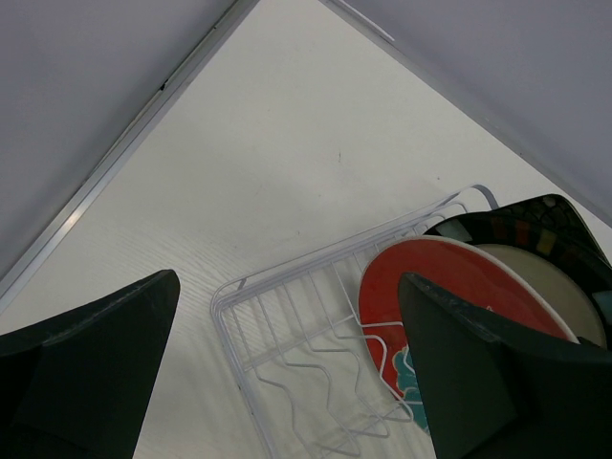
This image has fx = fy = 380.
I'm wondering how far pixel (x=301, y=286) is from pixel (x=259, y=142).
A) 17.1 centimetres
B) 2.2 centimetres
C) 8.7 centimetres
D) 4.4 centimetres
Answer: A
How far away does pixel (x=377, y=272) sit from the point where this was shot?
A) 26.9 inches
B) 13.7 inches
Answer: B
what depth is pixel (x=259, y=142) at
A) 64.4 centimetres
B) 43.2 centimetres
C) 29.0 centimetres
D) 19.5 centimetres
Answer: B
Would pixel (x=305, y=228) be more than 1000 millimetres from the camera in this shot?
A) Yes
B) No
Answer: B
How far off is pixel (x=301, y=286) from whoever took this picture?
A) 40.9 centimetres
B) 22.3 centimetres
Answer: A
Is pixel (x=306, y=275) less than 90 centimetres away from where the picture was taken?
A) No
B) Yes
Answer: B
